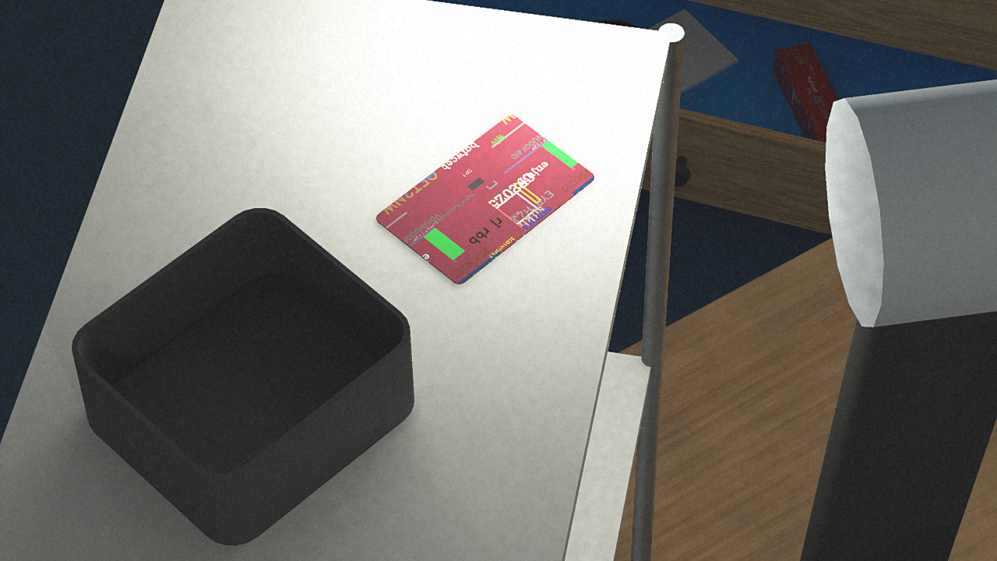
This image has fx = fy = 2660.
Determine whether the tray located at (245, 374) is located at a distance greater than 25 in from the camera.
A. No
B. Yes
=> B
What's the z-distance of the card located at (484, 199) from the camera?
A. 70 in
B. 46 in
C. 106 in
D. 159 in
=> B
Give me the depth of the spot at (896, 419).
A. 45 in
B. 21 in
=> A
Which of these two is further from the camera: the spot at (822, 8), the spot at (411, 409)?
A. the spot at (411, 409)
B. the spot at (822, 8)
=> B
For this image, is the spot at (185, 458) less than 20 in away from the camera?
A. No
B. Yes
=> A
i need the depth for the spot at (639, 534)
A. 62 in
B. 39 in
=> A
Depth to the spot at (376, 224), please.
A. 94 in
B. 194 in
C. 46 in
D. 22 in
=> C
Distance of the spot at (868, 551) from camera < 70 in?
A. Yes
B. No
=> A
